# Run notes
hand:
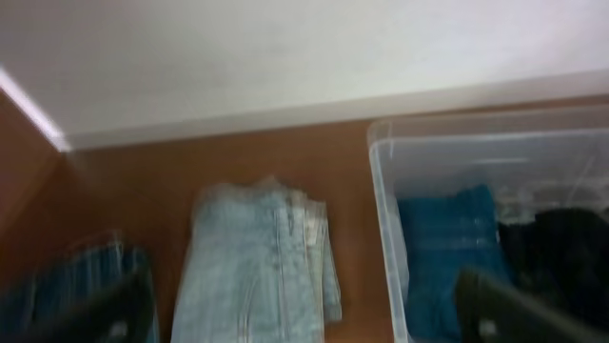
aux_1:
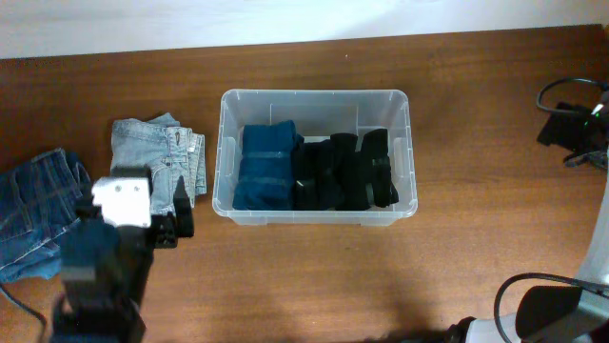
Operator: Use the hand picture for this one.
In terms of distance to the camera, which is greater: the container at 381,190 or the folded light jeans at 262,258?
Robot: folded light jeans
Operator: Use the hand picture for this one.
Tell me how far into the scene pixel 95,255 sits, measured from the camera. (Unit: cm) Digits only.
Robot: 41.7
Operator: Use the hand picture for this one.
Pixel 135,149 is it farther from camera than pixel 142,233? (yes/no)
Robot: yes
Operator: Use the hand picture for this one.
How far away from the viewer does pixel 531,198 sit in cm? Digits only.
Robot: 46.1
